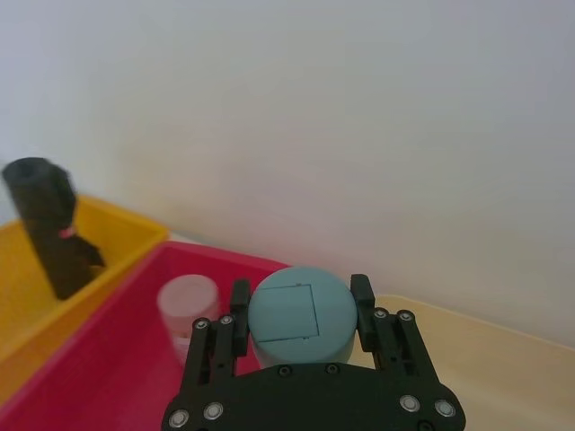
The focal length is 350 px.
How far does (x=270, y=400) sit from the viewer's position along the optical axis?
10.3 centimetres

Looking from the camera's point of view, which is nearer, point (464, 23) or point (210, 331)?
point (210, 331)

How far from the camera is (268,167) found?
385mm

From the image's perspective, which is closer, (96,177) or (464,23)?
(464,23)

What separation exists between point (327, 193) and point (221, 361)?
26.0 centimetres

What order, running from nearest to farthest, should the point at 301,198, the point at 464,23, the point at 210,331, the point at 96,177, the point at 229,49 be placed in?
1. the point at 210,331
2. the point at 464,23
3. the point at 229,49
4. the point at 301,198
5. the point at 96,177

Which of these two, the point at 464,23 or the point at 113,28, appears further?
the point at 113,28

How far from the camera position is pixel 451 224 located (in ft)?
1.055

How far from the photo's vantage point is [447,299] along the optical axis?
0.365 metres

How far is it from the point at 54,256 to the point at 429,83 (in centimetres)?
39.1

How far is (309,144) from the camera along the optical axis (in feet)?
1.144

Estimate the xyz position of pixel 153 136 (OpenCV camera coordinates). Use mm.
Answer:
(-170, -100, 441)

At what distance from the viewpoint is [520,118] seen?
253 millimetres

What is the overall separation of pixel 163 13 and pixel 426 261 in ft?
1.189

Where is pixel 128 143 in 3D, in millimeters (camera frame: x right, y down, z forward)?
(-215, -97, 468)

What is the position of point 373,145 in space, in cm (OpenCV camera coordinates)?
(7.6, -6.4, 32.0)

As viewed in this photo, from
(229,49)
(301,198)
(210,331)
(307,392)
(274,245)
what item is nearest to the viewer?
(307,392)

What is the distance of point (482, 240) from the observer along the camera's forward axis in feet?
1.031

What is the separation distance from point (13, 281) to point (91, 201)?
0.413 ft

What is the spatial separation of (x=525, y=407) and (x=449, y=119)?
26.4cm

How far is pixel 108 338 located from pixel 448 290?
33.1 cm

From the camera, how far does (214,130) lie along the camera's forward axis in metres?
0.393

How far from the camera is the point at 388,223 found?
35.3 centimetres
